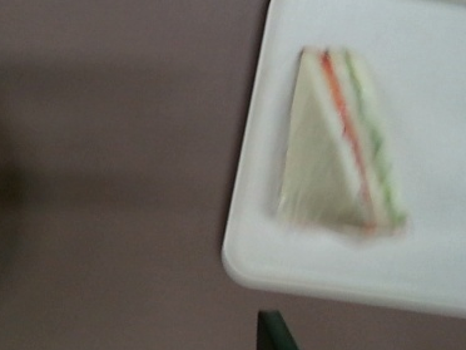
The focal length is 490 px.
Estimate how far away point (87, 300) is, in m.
0.44
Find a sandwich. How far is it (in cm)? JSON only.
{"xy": [340, 144], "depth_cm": 40.7}
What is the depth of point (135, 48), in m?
0.39
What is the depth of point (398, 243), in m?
0.43
